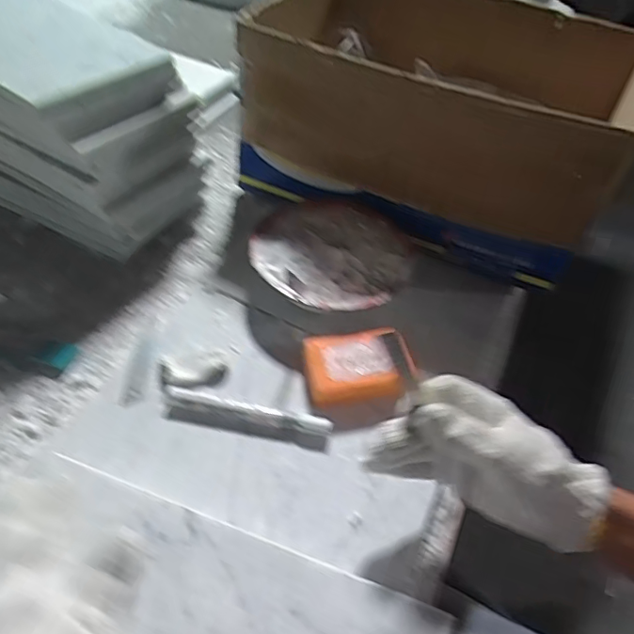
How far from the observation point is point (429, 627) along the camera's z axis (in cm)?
33.7

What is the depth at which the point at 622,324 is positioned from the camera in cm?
138.8

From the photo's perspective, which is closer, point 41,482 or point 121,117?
point 41,482

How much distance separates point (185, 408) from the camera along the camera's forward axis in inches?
18.35

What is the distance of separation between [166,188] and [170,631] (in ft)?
1.48

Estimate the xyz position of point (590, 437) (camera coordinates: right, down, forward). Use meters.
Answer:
(0.760, 0.336, 1.474)

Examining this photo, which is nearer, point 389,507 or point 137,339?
point 389,507

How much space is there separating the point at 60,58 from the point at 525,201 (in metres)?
0.47

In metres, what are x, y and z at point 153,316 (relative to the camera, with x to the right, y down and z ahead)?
(-0.169, 0.000, 0.549)

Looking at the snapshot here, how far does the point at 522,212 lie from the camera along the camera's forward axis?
0.56 metres

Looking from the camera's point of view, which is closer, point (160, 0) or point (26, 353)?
point (26, 353)

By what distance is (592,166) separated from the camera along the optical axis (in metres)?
0.48

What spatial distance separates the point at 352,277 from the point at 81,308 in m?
0.28

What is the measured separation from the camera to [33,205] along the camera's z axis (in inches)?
24.57

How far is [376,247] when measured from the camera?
0.56 metres

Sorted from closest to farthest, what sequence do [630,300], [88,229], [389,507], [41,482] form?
1. [41,482]
2. [389,507]
3. [88,229]
4. [630,300]

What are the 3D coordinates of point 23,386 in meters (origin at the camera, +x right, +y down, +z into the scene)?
(-0.267, 0.063, 0.481)

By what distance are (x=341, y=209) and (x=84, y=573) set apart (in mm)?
422

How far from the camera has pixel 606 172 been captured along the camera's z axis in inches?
19.11

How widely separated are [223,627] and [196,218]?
1.534 ft

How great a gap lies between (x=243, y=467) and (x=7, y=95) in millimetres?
381

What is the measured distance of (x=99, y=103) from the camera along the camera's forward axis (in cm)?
48.6

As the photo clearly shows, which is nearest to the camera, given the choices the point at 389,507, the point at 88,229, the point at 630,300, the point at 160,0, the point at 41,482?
the point at 41,482
